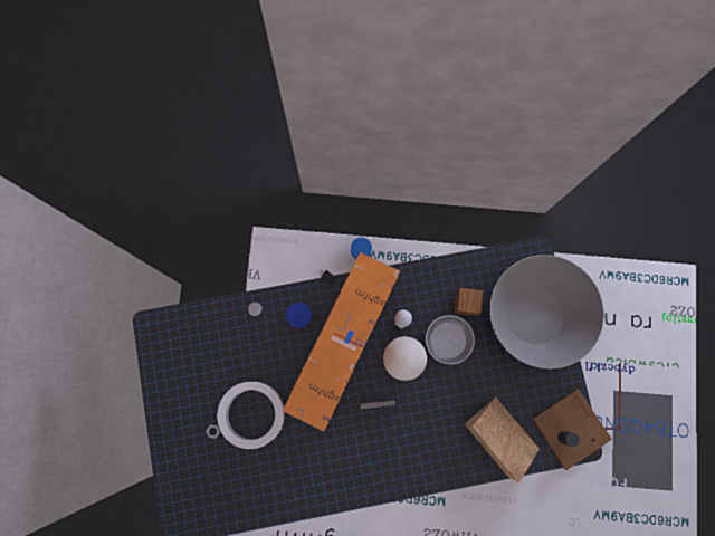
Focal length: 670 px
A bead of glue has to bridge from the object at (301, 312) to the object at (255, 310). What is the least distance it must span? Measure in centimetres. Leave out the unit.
4.2
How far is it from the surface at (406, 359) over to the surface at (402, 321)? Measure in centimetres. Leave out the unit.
7.3
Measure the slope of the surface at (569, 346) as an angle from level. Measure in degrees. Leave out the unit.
55
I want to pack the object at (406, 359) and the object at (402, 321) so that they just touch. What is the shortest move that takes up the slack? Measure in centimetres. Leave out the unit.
1.0
